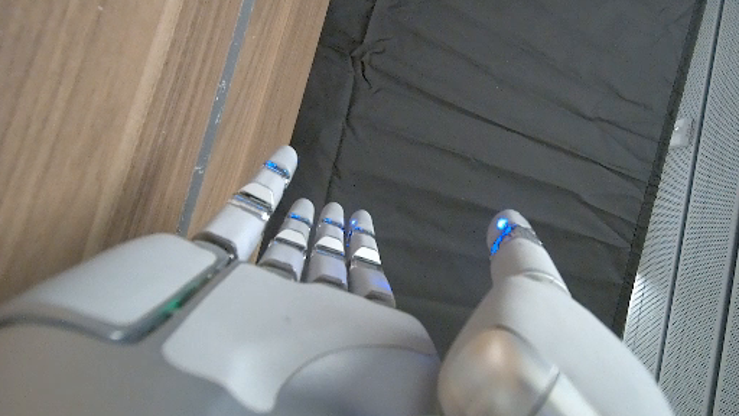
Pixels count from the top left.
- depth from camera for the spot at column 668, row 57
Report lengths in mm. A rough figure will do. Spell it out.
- Seven hundred thirty-nine millimetres
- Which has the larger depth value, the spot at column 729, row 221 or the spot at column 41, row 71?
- The spot at column 729, row 221
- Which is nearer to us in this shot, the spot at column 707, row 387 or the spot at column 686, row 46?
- The spot at column 686, row 46
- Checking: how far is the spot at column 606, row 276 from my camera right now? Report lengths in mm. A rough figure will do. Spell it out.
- Seven hundred forty millimetres
